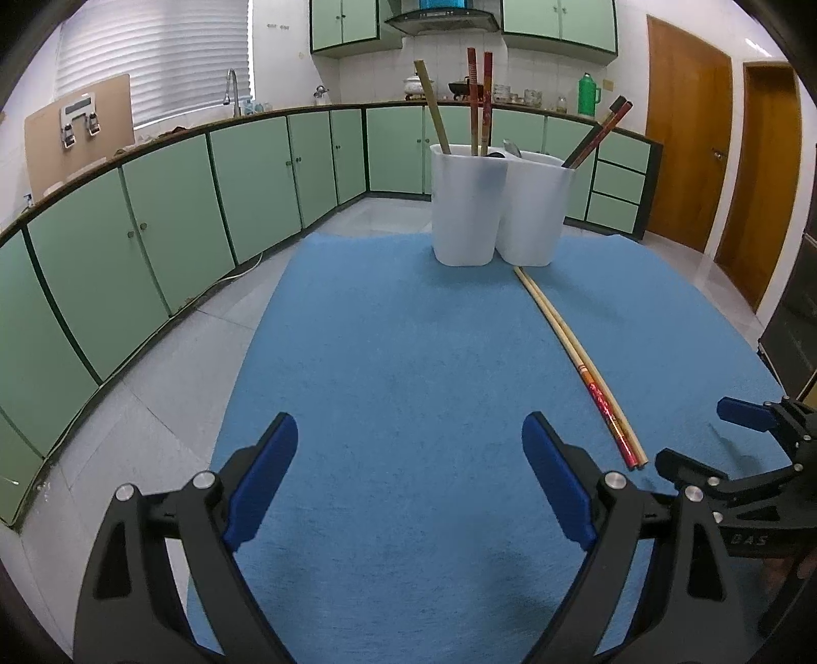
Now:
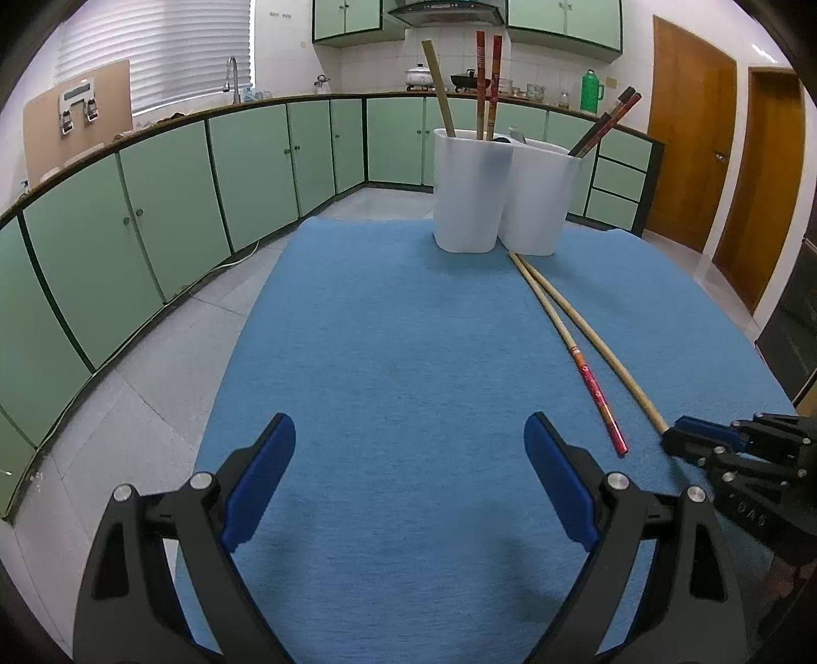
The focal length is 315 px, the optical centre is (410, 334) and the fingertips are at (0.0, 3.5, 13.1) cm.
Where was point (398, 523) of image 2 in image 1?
[398, 528]
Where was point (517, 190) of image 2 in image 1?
[513, 203]
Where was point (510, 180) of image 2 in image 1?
[506, 193]
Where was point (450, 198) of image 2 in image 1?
[447, 213]
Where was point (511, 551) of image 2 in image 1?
[503, 554]
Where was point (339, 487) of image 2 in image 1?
[341, 494]
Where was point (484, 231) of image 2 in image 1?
[481, 244]
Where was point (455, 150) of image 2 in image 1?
[451, 167]
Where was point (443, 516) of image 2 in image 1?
[440, 521]
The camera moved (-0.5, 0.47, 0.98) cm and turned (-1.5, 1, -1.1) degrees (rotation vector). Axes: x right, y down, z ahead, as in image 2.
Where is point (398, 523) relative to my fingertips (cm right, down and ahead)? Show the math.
In image 1: (398, 528)
Lens distortion: too large to triangulate
Depth by eye ≈ 12.8 cm
Right of the camera ≈ -0.6 cm
Down from the camera ≈ 8.8 cm
From the fingertips = (right, down, depth) - fingertips = (-0.6, 8.8, 12.8) - (0.0, 3.5, 13.1) = (-0.6, 5.3, -0.3) cm
Would closing now pinch that exact spot? no
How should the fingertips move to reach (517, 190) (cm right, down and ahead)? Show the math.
In image 1: (513, 203)
Lens distortion: too large to triangulate
Depth by eye ≈ 27.9 cm
Right of the camera ≈ 10.7 cm
Down from the camera ≈ -14.5 cm
From the fingertips = (right, down, depth) - fingertips = (10.7, -14.5, 27.9) - (0.0, 3.5, 13.1) = (10.7, -18.0, 14.8) cm
Would closing now pinch that exact spot? no
